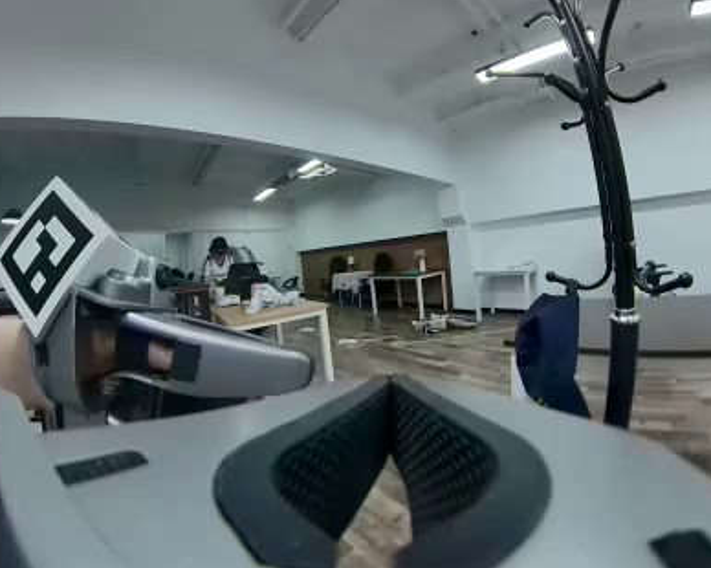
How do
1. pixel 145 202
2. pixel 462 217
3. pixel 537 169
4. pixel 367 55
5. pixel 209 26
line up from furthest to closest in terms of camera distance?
pixel 145 202 > pixel 462 217 > pixel 537 169 > pixel 367 55 > pixel 209 26

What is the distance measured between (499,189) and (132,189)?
7.112 m

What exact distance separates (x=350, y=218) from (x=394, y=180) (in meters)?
1.462

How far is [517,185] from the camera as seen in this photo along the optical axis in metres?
3.316

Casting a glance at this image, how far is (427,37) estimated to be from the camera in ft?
7.292

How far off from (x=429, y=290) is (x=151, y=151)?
18.924 feet

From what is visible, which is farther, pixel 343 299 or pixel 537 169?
pixel 343 299

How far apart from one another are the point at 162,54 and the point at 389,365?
351.2cm

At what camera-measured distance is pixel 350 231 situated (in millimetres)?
6117

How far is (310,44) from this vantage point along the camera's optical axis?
7.646 feet

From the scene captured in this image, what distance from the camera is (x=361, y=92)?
2846 millimetres

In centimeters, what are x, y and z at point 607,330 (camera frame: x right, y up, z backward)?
(92.4, -21.1, -79.4)

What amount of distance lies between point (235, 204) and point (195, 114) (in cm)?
459.7

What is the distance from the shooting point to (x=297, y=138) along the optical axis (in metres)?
2.473

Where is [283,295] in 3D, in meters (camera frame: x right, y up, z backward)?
(-0.641, -0.112, -2.456)

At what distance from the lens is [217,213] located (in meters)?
6.054

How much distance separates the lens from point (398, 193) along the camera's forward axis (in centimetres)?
496.3

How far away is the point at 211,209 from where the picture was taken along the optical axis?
5974 mm

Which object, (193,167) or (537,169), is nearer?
(537,169)

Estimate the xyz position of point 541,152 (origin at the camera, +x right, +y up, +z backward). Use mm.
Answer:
(2498, 1720, -2946)

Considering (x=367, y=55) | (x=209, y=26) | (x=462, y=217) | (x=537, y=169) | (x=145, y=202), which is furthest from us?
(x=145, y=202)

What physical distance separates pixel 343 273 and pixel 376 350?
301.8cm
